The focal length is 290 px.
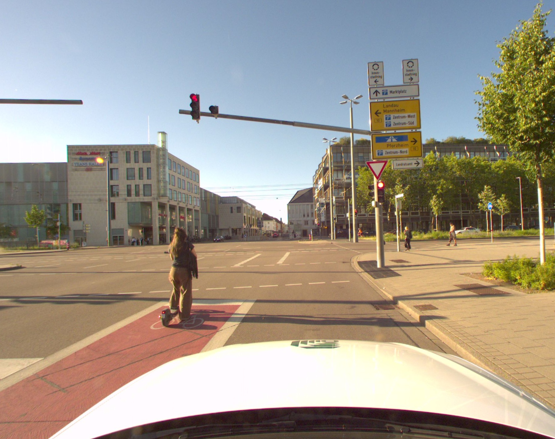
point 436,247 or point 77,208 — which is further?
point 77,208

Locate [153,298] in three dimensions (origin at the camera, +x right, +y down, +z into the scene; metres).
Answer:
(-2.80, 1.80, 7.06)

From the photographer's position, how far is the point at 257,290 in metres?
7.53

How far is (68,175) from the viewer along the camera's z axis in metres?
66.1

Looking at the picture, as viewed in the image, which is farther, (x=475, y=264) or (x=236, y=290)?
(x=475, y=264)

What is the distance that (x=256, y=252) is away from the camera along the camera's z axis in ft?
68.8

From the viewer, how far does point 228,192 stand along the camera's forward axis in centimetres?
3774

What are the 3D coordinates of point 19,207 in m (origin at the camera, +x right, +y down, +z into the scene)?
(-51.83, -2.22, 66.45)

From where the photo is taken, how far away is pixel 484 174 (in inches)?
2033

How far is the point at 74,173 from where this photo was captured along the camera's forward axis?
6607 cm

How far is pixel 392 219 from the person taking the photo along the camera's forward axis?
65.0 m

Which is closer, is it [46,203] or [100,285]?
[100,285]

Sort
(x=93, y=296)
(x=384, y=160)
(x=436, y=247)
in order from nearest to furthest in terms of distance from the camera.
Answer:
(x=93, y=296)
(x=384, y=160)
(x=436, y=247)

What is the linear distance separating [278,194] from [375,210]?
38588mm

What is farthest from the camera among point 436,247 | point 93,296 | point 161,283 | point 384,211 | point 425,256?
point 384,211

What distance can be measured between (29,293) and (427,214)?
230 feet

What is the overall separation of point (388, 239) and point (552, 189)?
2046 inches

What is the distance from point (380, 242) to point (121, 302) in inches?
930

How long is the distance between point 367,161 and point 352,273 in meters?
4.34

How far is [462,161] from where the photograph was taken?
5350 cm

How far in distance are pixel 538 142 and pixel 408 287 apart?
191 inches

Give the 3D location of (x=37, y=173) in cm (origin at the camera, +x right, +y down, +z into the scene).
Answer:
(-4847, -909, 6652)

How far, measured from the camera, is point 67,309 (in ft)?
21.1
